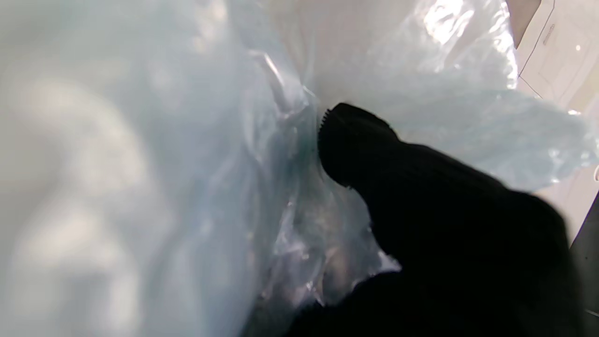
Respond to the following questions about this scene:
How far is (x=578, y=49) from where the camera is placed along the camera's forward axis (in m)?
0.687

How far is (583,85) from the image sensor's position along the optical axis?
0.699 metres

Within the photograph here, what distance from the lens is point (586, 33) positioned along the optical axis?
694 millimetres

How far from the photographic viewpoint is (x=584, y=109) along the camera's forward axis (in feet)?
2.310

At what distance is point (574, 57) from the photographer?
2.248 ft

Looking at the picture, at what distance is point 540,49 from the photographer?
0.647 m

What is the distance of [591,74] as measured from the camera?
0.709 meters
